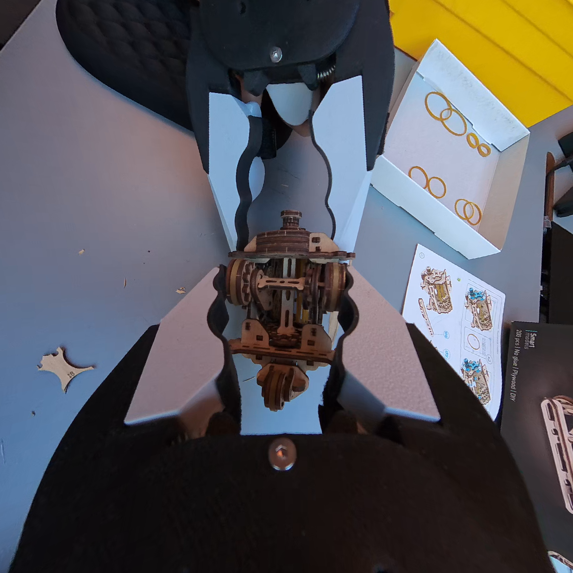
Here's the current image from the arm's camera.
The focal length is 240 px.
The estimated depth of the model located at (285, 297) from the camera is 0.14 metres.
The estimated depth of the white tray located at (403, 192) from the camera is 0.24 metres.
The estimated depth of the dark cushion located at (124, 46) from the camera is 0.17 metres.
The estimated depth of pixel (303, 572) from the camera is 0.04 metres.
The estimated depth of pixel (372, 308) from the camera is 0.10 metres.
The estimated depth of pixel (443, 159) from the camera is 0.29 metres.
